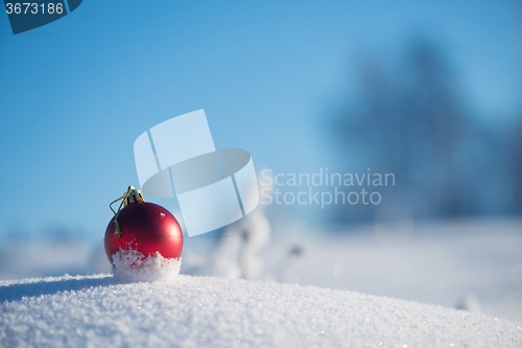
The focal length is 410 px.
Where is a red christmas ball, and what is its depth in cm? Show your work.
Pixel: (144, 230)
Endpoints: (108, 225), (182, 235)
Span in the image = √((182 - 108)² + (235 - 225)²) = 75 px
Real span ≈ 5.8 cm
Distance from the camera = focal length × real span / span in the image = 410 × 5.8 / 75 = 31.7 cm
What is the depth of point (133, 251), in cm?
30.9
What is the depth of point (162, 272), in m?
0.317
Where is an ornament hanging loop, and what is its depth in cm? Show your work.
Pixel: (118, 212)
Endpoints: (114, 234), (128, 186)
Span in the image = √((128 - 114)² + (234 - 186)²) = 50 px
Real span ≈ 3.8 cm
Distance from the camera = focal length × real span / span in the image = 410 × 3.8 / 50 = 31.2 cm
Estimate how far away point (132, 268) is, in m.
0.311
